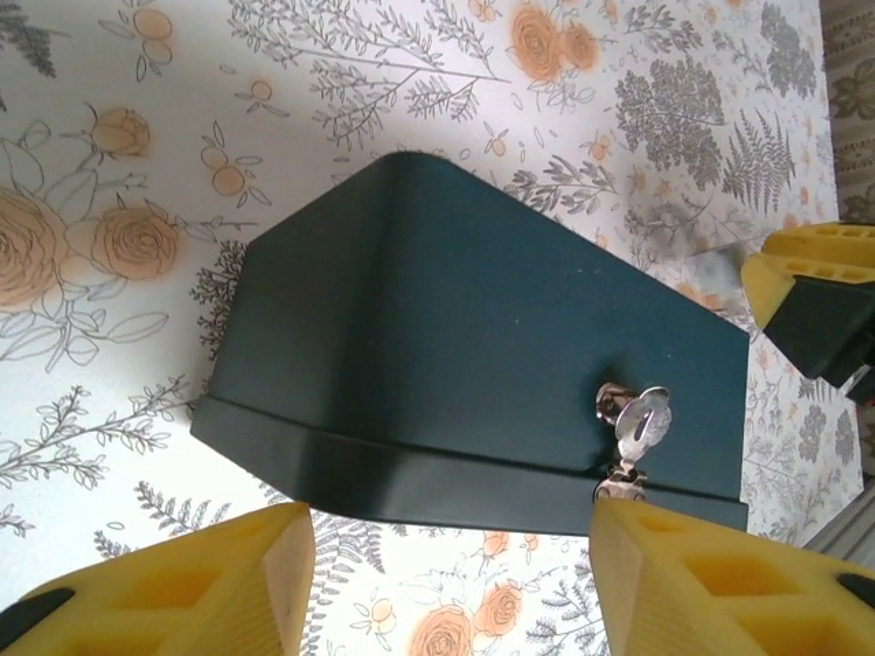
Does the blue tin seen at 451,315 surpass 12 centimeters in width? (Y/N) N
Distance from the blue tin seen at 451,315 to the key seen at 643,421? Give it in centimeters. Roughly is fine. The distance is about 7 centimeters.
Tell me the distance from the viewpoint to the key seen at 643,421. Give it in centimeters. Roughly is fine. Somewhere near 15 centimeters.
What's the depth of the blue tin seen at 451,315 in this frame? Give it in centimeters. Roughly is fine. I'd estimate 12 centimeters.
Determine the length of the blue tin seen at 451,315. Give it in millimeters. Roughly 191 millimeters at its longest.
